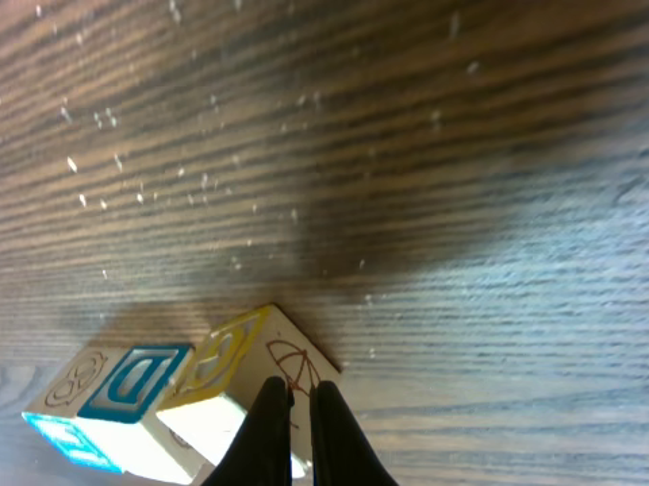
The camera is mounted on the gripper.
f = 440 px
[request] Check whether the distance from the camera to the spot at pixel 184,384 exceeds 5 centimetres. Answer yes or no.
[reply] yes
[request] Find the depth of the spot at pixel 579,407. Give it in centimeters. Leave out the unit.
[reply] 10.3
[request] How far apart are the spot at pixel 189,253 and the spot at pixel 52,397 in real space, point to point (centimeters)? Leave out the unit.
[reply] 8.3
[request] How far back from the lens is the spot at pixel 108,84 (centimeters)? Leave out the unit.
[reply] 9.0
